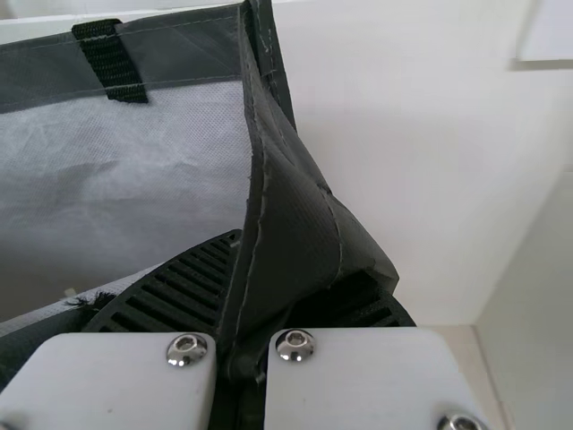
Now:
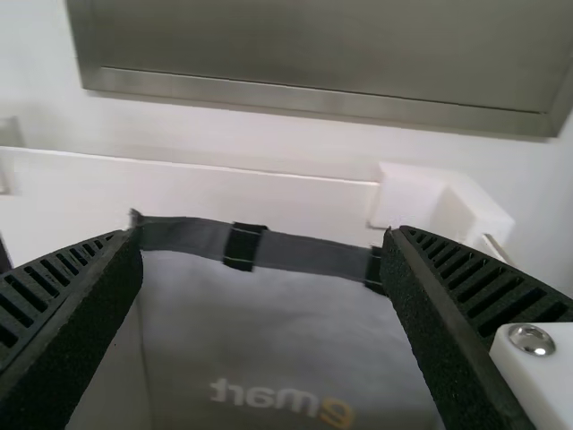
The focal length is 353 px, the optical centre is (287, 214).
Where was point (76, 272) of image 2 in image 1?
on the gripper
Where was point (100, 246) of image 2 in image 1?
on the gripper
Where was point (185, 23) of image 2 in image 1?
out of view
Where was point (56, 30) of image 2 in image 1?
out of view
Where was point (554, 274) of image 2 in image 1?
out of view
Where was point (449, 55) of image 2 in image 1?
out of view
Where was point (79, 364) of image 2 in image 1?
on the gripper
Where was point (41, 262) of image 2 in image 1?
on the gripper
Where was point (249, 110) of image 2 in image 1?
out of view
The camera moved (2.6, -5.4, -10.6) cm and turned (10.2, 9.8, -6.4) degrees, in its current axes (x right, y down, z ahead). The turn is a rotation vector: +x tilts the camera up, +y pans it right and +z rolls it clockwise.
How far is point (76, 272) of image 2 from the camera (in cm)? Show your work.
Same point in image 1: it moves with the camera, so can't triangulate
Depth by eye ≈ 8.8 cm
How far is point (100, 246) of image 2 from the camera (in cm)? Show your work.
Same point in image 1: it moves with the camera, so can't triangulate
Depth by eye ≈ 10.1 cm
